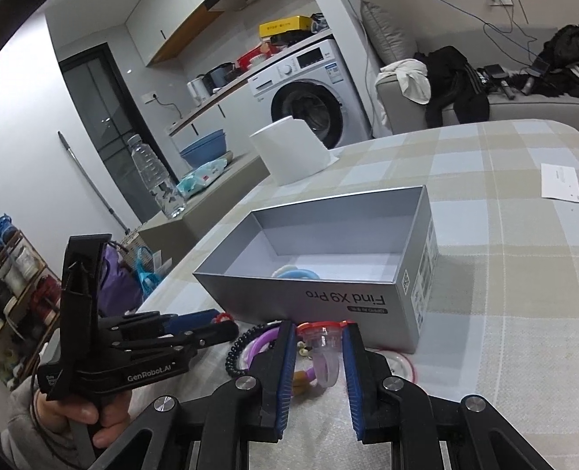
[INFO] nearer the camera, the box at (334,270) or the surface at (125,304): box at (334,270)
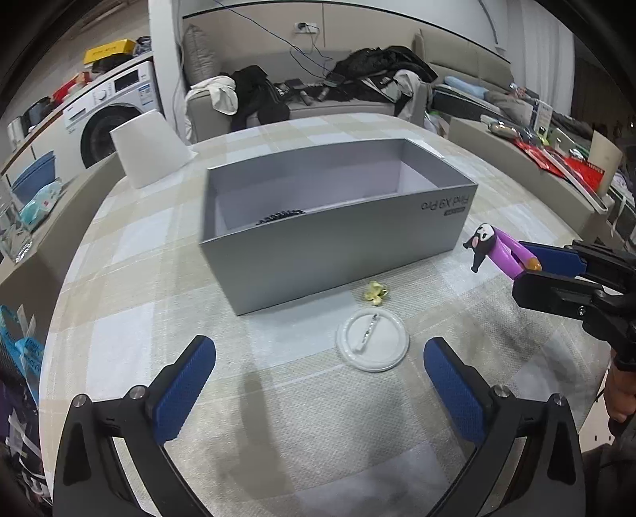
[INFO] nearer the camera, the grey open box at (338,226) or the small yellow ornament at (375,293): grey open box
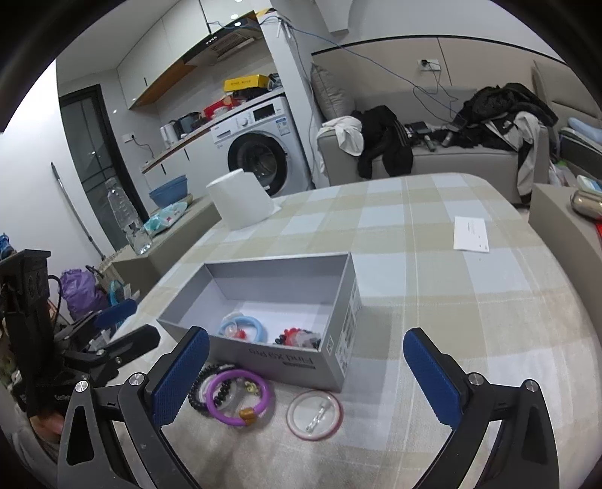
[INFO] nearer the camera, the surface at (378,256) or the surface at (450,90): surface at (378,256)
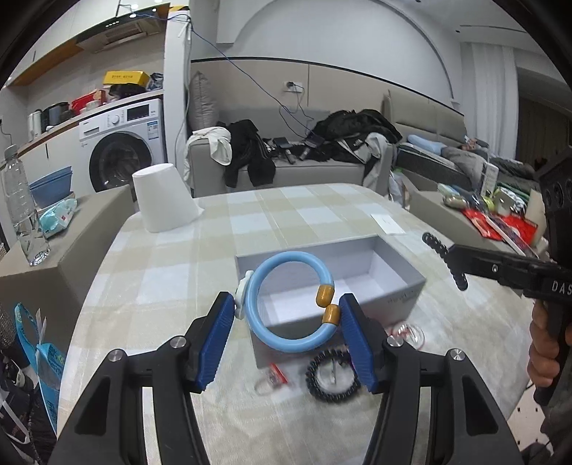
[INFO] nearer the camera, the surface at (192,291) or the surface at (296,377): surface at (296,377)
